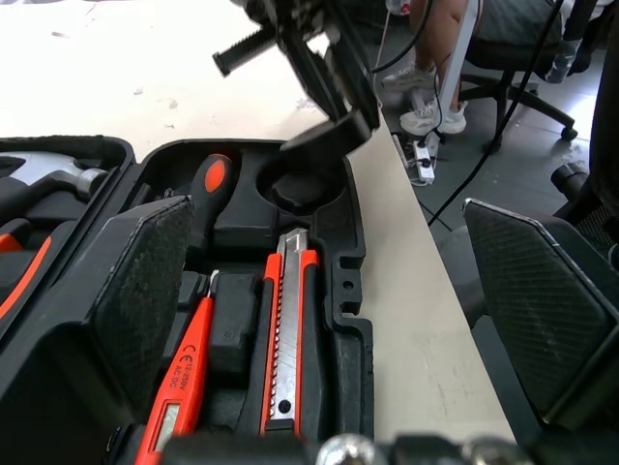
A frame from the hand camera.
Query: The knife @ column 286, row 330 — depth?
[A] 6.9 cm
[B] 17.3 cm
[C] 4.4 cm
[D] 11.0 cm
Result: [B]
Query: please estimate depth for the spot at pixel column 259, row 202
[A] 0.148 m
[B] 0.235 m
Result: [B]
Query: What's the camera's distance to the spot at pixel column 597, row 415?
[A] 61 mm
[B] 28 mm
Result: [A]
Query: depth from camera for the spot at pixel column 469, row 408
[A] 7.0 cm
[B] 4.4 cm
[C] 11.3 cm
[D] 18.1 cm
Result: [D]
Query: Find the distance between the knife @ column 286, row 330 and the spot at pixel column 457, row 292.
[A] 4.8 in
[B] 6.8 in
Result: [A]
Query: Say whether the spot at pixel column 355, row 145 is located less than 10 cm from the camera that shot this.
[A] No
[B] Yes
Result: [A]
